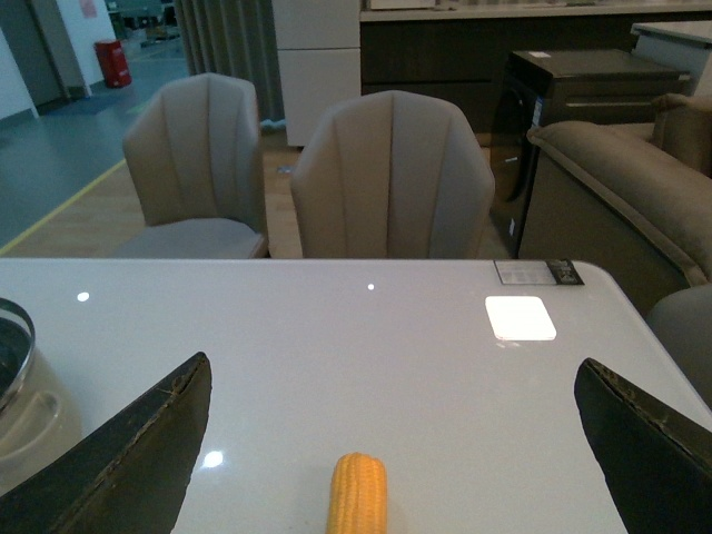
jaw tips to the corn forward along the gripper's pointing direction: 15.5 cm.
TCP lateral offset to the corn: 0.8 cm left.
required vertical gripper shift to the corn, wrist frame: 28.0 cm down.
